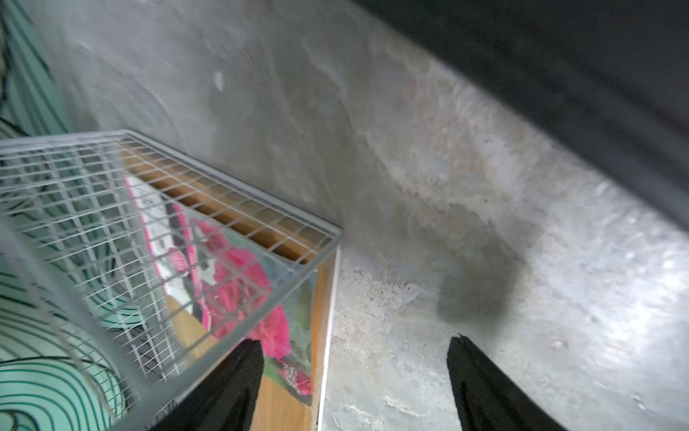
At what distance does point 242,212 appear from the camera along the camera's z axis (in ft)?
0.43

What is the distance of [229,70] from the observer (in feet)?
0.38

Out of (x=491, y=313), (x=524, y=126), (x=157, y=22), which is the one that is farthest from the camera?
(x=157, y=22)

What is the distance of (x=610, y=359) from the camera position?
3.20 inches

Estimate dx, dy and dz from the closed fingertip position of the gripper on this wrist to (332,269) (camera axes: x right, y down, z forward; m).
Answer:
(-0.010, -0.023, 0.030)

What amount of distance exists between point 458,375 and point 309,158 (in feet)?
0.33

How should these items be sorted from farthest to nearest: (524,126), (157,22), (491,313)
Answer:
(157,22)
(491,313)
(524,126)

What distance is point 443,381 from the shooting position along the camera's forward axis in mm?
118

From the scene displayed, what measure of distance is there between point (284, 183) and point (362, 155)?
1.84 inches

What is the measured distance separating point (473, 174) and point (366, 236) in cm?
5.0

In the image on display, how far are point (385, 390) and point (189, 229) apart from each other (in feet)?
0.50

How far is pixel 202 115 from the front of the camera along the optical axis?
0.14 metres

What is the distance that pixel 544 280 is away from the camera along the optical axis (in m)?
0.08

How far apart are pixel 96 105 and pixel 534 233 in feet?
0.99

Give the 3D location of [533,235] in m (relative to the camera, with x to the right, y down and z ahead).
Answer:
(0.059, 0.007, 0.078)

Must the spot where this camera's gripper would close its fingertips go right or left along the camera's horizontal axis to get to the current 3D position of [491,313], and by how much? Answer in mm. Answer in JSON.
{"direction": "right", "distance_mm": 55}

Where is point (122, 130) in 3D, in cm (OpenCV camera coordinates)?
(-17.1, -5.7, 18.1)

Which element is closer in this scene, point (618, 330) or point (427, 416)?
point (618, 330)

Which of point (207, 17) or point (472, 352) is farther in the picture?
point (207, 17)

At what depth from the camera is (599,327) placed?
0.08 m

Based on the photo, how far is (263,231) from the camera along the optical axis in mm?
127

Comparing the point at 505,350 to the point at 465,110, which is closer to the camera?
the point at 465,110

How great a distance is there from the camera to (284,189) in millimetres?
125

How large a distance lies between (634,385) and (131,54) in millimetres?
283

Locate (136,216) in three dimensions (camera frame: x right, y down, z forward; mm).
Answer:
(-173, 3, 195)

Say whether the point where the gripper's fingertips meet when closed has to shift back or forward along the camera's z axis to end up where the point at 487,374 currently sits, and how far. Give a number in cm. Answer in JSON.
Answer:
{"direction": "back", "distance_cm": 1.9}

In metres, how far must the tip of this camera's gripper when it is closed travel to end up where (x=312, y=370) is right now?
0.07
